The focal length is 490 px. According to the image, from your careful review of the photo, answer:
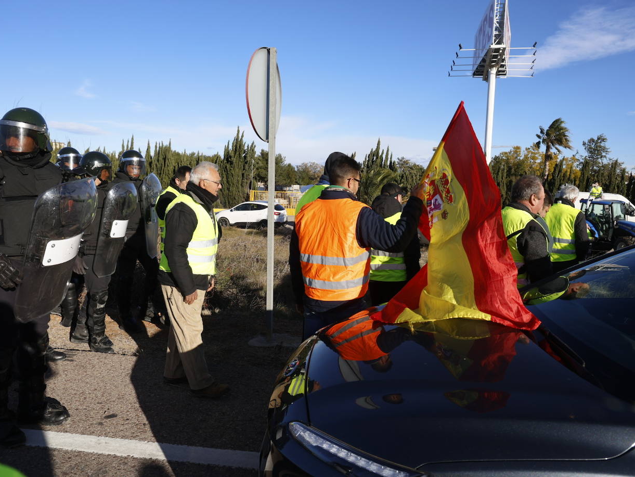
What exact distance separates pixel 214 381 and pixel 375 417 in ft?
7.53

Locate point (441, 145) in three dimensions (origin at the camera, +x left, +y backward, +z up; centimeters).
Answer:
(-81, -322, 61)

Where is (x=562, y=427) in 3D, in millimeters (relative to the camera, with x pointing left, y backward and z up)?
(-820, -1666, -632)

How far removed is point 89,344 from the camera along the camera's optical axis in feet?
16.3

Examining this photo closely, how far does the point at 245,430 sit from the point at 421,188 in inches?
80.0

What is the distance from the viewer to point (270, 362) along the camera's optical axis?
4.56 meters

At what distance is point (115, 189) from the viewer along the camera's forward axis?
16.3ft

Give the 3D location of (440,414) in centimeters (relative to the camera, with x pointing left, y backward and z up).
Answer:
(-44, -179, -64)

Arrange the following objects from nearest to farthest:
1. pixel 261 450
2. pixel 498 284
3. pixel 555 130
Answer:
pixel 261 450, pixel 498 284, pixel 555 130

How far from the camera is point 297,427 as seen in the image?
6.44ft

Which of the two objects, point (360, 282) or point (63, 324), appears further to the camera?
point (63, 324)

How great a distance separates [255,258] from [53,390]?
5.25m

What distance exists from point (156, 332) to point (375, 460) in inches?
177

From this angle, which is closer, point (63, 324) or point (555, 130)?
point (63, 324)

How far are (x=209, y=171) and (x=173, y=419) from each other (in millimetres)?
1876

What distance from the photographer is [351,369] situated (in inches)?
87.8

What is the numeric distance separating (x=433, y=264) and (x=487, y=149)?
29807 millimetres

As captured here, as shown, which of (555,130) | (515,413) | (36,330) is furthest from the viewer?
(555,130)

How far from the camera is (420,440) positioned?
1.70 m

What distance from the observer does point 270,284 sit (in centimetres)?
480

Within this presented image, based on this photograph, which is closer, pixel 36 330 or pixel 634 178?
pixel 36 330

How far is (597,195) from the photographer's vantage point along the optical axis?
18338 millimetres

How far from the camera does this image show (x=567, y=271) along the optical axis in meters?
3.45
